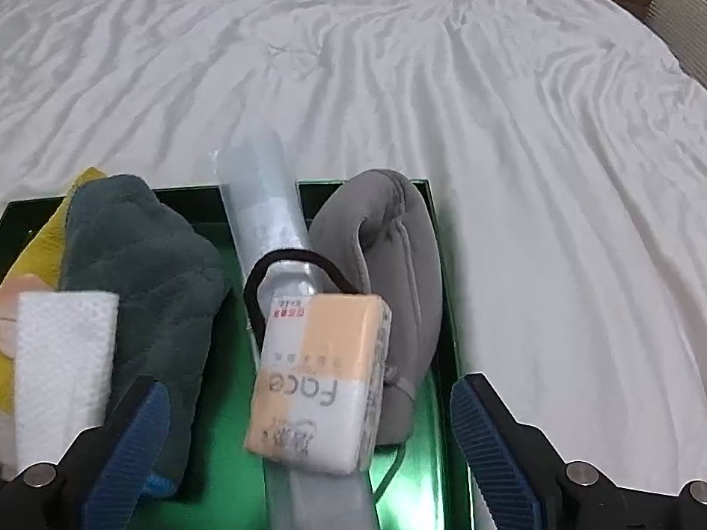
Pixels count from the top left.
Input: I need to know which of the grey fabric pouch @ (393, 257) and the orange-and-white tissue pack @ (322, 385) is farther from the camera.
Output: The grey fabric pouch
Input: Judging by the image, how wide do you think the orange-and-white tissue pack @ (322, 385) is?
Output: 5 centimeters
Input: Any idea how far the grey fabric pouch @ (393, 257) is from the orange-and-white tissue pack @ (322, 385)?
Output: 7 centimeters
